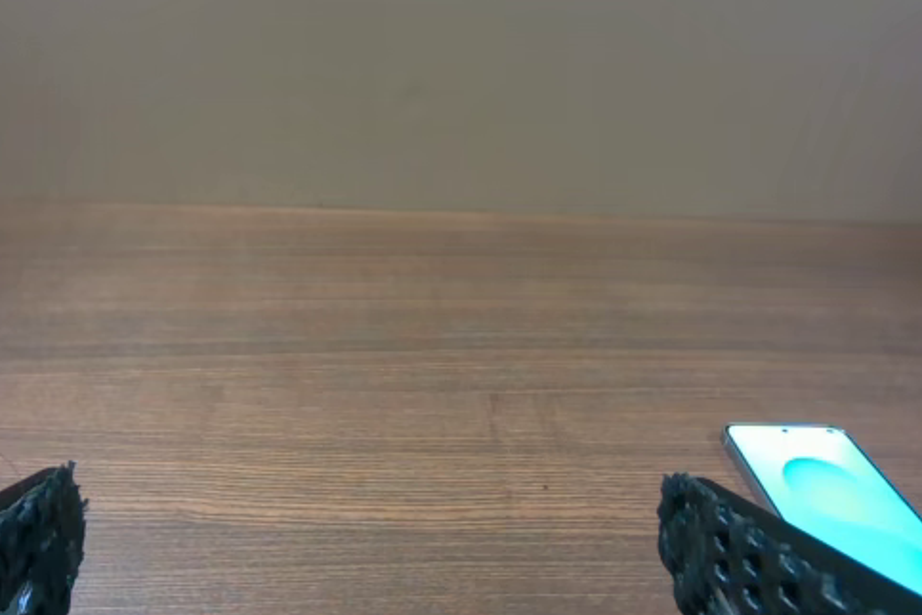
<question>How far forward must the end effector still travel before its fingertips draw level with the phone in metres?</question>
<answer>0.170 meters.</answer>
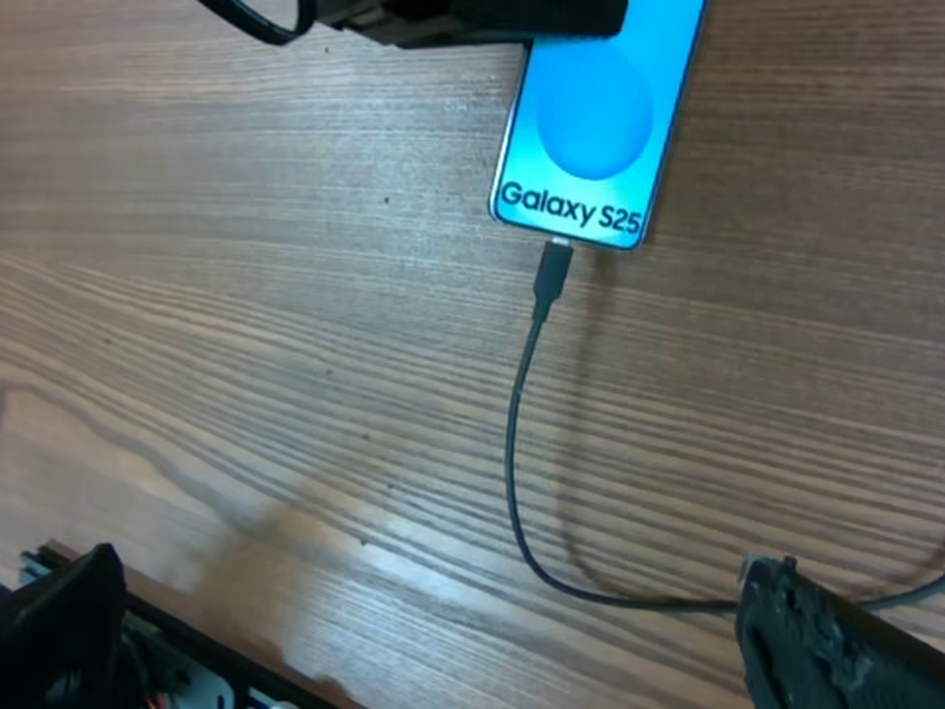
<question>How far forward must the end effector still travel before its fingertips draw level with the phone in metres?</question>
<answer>0.212 meters.</answer>
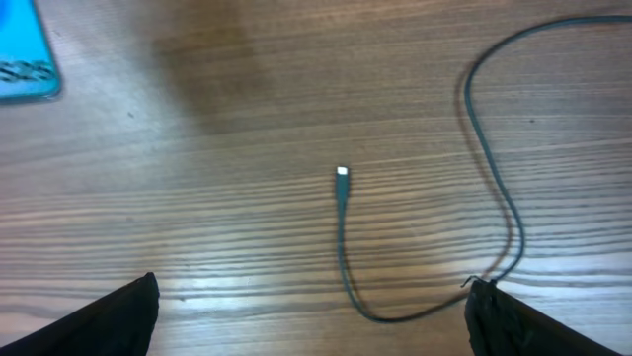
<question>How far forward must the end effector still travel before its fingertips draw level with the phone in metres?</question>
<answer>0.077 meters.</answer>
